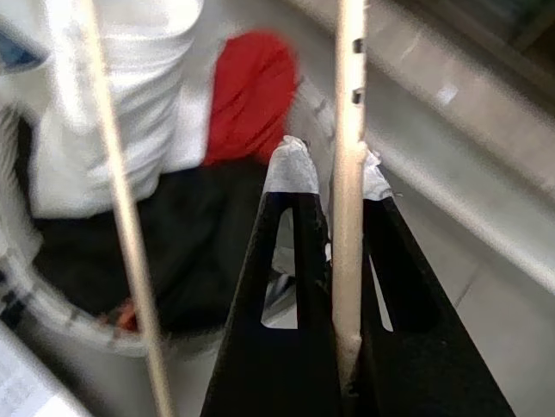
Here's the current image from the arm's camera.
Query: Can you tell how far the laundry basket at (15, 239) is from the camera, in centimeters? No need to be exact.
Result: approx. 54 centimeters
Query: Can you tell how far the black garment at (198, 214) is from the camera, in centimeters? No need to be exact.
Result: approx. 58 centimeters
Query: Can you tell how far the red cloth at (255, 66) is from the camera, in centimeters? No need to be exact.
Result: approx. 58 centimeters
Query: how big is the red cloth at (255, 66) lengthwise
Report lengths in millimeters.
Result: approx. 137 millimeters
